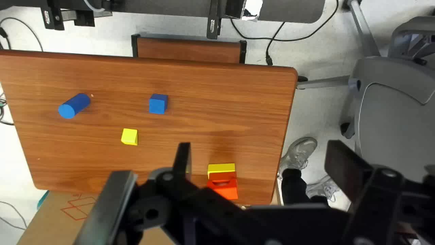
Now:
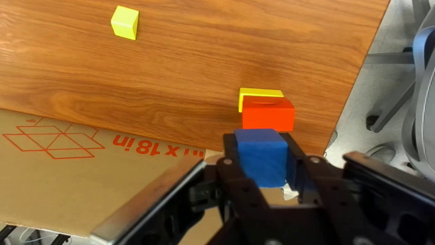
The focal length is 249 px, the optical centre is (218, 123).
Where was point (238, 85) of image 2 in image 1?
[206, 162]
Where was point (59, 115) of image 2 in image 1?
[93, 190]
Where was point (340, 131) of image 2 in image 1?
[319, 139]
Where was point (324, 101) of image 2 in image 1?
[264, 166]
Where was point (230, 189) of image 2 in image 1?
on the gripper
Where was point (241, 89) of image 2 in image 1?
[209, 165]
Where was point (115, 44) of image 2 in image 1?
[125, 148]
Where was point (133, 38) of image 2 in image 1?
[135, 144]
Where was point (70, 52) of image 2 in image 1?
[97, 155]
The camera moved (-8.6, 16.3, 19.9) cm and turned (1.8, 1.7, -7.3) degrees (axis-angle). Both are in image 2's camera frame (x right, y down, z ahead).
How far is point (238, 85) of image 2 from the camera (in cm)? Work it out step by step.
Match in image 1: (206, 162)
Lens distortion: small
With the camera's turn undone = (206, 162) rotated by (-1.8, -1.7, 7.3) degrees = (193, 168)
Parallax in y = 168 - 85 = 83 px
Pixels from centre = 168 - 123 = 45 px
Depth = (focal length · move down - pixels from centre · move ahead) / parallax = (249 · 16.3 - 45 · 19.9) / 83 = (4058.7 - 895.5) / 83 = 3163.2 / 83 = 38.1 cm
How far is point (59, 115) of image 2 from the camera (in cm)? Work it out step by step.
Match in image 1: (93, 190)
Lens distortion: small
With the camera's turn undone = (93, 190) rotated by (-1.8, -1.7, 7.3) degrees = (74, 182)
Parallax in y = 182 - 115 = 67 px
Pixels from centre = 182 - 123 = 59 px
Depth = (focal length · move down - pixels from centre · move ahead) / parallax = (249 · 16.3 - 59 · 19.9) / 67 = (4058.7 - 1174.1) / 67 = 2884.6 / 67 = 43.1 cm
